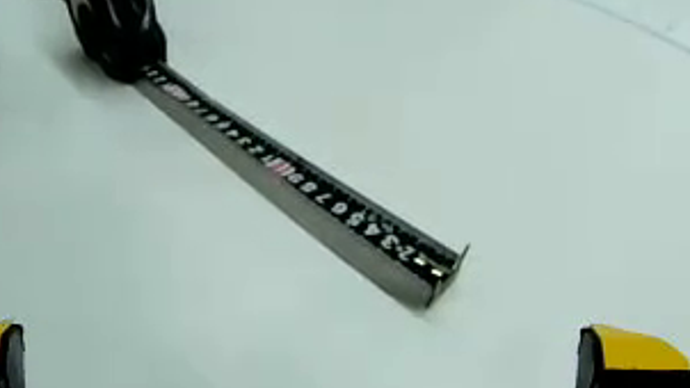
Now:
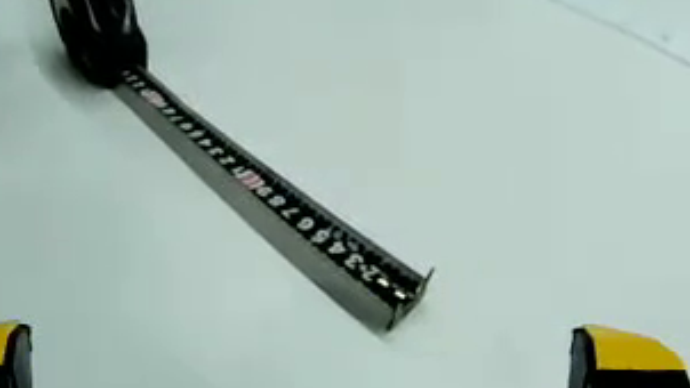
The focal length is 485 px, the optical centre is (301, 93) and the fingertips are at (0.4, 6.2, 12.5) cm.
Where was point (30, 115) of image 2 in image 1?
[45, 111]
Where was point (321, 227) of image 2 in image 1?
[354, 210]
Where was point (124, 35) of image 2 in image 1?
[144, 30]
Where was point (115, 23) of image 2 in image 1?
[135, 19]
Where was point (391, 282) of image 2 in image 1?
[427, 260]
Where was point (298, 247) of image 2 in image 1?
[333, 231]
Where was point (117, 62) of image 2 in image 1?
[137, 57]
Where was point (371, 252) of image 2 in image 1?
[406, 233]
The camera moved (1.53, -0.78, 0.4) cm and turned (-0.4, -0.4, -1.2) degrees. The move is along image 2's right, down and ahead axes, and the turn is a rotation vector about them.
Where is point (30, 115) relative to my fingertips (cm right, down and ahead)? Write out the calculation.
Match in image 1: (45, 111)
Lens distortion: too large to triangulate
Estimated depth ≈ 29.0 cm
Right of the camera ≈ -18.2 cm
Down from the camera ≈ 1.5 cm
Offset = (right, down, depth) - fingertips = (-18.2, 1.5, 29.0) - (0.4, 6.2, 12.5) = (-18.6, -4.7, 16.5) cm
Between the fingers? no
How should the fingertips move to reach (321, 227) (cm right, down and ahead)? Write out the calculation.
Match in image 1: (354, 210)
Lens distortion: small
Corrected for the turn = (354, 210) rotated by (0.4, 0.4, 1.2) degrees = (355, 208)
Disparity in x = 355 - 321 = 34 px
Pixels from centre = 355 - 301 = 54 px
Depth = (focal length · move right - pixels from centre · move ahead) / disparity = (485 · 1.53 - 54 · 0.4) / 34 = (742.05 - 21.6) / 34 = 720.45 / 34 = 21.2 cm
Right of the camera = (x - centre x) · depth / focal length = (321 - 301) · 21.2 / 485 = 0.9 cm
Down from the camera = (y - centre y) · depth / focal length = (227 - 93) · 21.2 / 485 = 5.9 cm
Offset = (right, down, depth) - fingertips = (0.9, 5.9, 21.2) - (0.4, 6.2, 12.5) = (0.5, -0.3, 8.7) cm
Between the fingers? no
